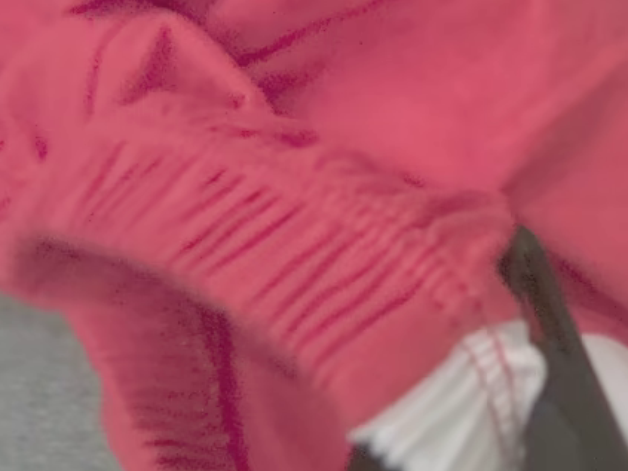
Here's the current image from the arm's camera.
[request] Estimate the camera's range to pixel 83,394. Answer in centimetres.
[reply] That's 18.4 centimetres.
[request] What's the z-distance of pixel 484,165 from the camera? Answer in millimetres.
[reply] Roughly 102 millimetres.
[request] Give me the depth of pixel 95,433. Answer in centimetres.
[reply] It's about 18.3 centimetres away.
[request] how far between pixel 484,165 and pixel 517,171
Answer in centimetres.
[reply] Somewhere around 0.5 centimetres.
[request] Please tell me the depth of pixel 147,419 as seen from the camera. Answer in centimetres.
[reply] 14.1 centimetres, roughly.
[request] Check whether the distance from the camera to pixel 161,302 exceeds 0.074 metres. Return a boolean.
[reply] True
